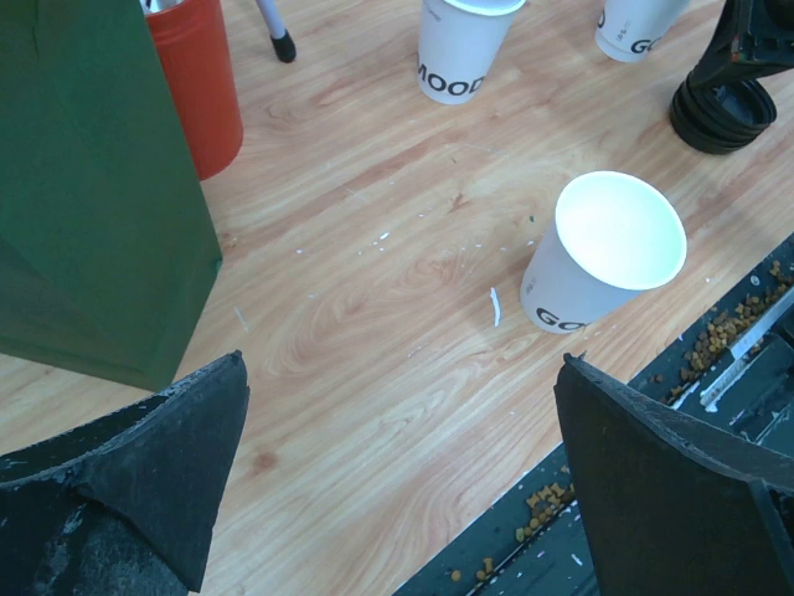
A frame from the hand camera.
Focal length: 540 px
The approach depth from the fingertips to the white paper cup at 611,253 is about 16.0 cm.
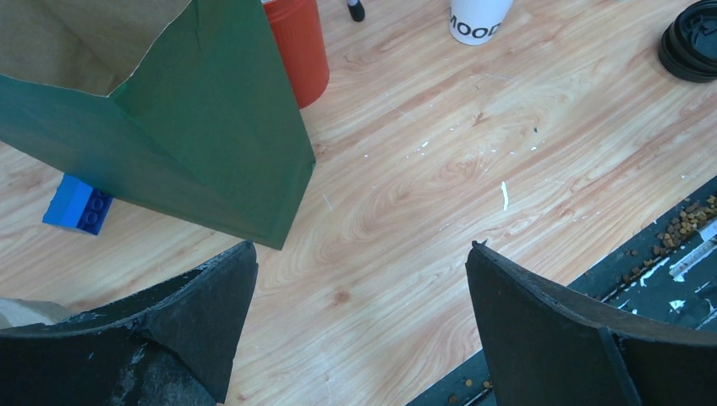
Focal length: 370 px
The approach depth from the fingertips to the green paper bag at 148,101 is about 5.1 cm.
